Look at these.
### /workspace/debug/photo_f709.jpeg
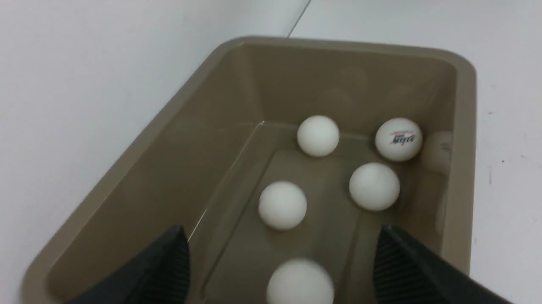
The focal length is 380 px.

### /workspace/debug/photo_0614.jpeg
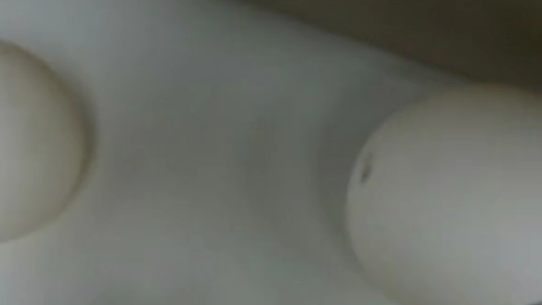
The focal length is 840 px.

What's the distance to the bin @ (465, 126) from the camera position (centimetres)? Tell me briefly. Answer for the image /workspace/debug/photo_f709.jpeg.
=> 25.4 centimetres or so.
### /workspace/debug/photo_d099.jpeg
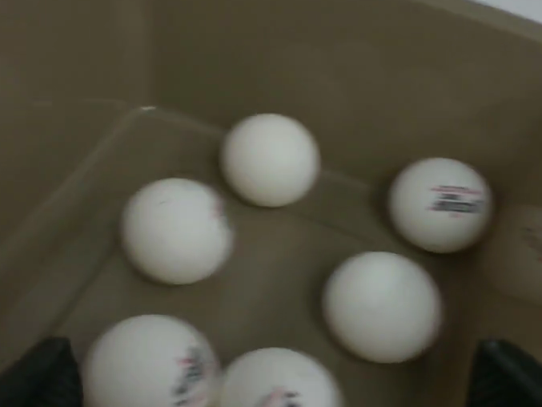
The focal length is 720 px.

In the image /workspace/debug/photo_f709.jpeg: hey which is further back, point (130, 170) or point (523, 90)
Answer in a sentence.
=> My answer is point (523, 90).
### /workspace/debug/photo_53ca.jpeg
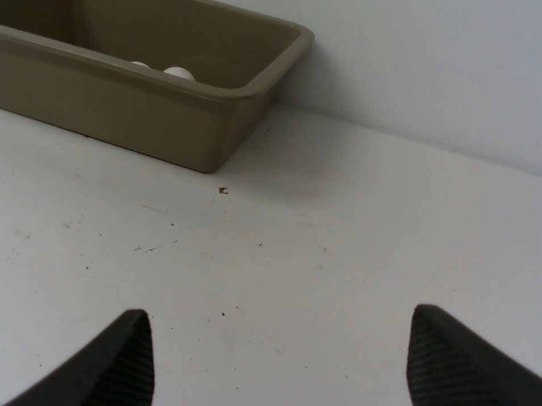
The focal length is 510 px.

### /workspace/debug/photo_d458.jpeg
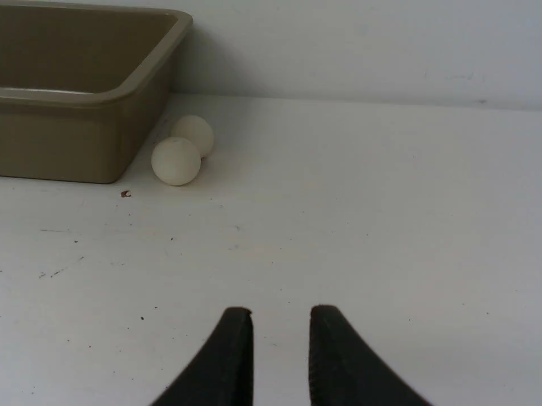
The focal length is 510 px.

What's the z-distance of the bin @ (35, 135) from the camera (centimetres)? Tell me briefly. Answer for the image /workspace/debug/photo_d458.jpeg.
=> Close to 39.2 centimetres.
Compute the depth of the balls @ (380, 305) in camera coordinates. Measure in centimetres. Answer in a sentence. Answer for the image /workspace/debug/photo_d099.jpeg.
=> It's 26.2 centimetres away.
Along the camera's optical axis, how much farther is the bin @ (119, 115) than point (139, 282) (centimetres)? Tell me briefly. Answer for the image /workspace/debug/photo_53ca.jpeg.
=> 9.1 centimetres, approximately.
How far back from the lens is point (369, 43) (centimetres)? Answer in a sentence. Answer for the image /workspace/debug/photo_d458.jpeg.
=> It's about 55.0 centimetres away.
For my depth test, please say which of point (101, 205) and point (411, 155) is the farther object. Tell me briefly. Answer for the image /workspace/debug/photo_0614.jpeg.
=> Probably point (101, 205).
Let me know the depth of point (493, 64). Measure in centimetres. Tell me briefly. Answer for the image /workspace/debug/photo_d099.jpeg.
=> 29.1 centimetres.
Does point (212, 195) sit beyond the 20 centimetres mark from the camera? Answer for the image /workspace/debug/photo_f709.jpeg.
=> Yep
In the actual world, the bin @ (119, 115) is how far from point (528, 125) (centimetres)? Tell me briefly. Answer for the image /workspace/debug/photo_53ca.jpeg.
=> About 41.4 centimetres apart.
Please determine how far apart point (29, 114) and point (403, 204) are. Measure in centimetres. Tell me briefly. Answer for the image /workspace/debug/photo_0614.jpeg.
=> Somewhere around 6.7 centimetres.
